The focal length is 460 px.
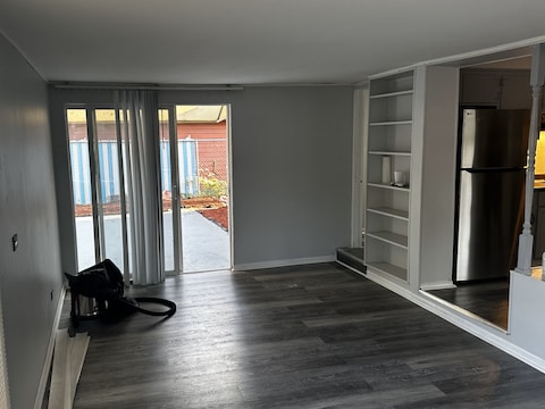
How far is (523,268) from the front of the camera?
11.9 feet

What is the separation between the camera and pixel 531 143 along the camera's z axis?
3550 millimetres

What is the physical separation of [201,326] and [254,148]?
253 cm

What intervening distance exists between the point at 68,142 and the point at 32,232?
88.5 inches

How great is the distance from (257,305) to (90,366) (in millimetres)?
1778

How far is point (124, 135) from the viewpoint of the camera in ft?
17.0

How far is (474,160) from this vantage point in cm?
496

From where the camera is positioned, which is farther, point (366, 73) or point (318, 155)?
point (318, 155)

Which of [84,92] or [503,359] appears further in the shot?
[84,92]

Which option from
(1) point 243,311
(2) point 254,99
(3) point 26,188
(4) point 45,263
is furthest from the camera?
(2) point 254,99

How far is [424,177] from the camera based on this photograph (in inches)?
181

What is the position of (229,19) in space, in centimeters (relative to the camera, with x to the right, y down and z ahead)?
(-23, -100, 248)

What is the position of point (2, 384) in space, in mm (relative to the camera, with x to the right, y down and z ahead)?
(-1228, 820, 2015)

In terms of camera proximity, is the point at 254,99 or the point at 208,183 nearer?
the point at 254,99

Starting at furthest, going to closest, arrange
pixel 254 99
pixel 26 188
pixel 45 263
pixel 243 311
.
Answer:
pixel 254 99 → pixel 243 311 → pixel 45 263 → pixel 26 188

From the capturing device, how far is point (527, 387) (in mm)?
3183

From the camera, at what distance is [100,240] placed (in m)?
5.38

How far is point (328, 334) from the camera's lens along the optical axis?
3991mm

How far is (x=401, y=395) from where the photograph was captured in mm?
3053

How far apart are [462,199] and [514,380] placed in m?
2.17

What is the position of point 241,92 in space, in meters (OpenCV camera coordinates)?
(-0.39, -1.39, 5.69)

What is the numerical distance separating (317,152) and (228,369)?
3.46 meters

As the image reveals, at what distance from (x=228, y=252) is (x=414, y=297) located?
2738 mm
